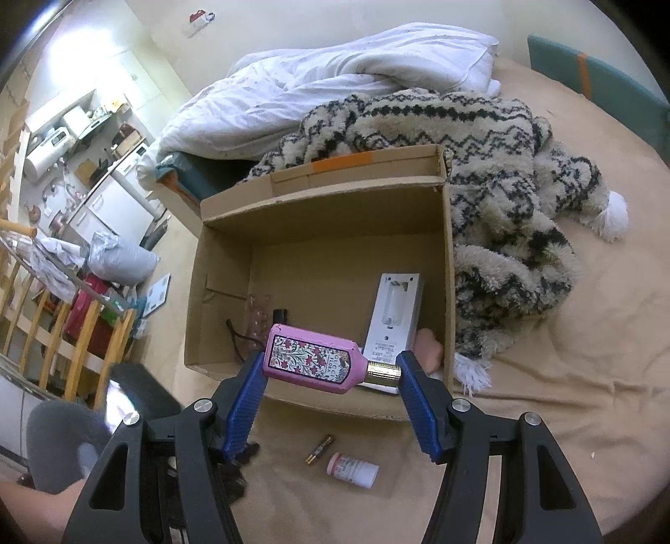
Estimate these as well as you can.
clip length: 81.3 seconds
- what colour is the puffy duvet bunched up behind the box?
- the duvet is white.
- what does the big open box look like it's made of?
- it looks like it's made of brown cardboard.
- Need the camera-distance difference: the box at (318, 247) minus the white pack at (394, 310). Reply in plain English.
- By about 8.2 centimetres.
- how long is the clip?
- 81.3 seconds
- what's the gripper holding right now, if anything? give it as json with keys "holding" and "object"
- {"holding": true, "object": "pink floral bottle"}
